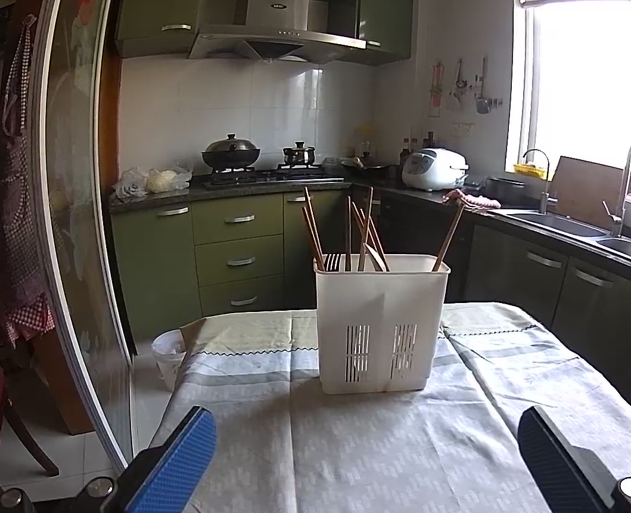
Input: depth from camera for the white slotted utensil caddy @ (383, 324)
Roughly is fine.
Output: Depth: 39 cm.
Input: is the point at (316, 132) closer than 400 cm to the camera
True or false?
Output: true
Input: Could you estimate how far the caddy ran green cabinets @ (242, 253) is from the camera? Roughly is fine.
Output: 186 cm.
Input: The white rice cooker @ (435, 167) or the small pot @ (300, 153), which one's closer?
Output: That's the white rice cooker.
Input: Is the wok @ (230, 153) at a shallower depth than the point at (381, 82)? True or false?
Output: true
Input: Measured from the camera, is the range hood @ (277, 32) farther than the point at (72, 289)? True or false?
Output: true
